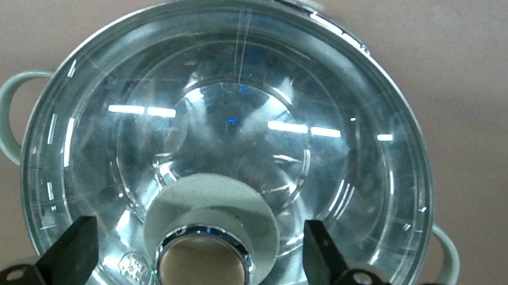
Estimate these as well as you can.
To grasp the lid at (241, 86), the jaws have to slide right.
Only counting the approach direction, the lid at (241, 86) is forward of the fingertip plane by 11.0 centimeters.
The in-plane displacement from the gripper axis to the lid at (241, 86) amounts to 2.4 centimeters to the right and 6.8 centimeters up.
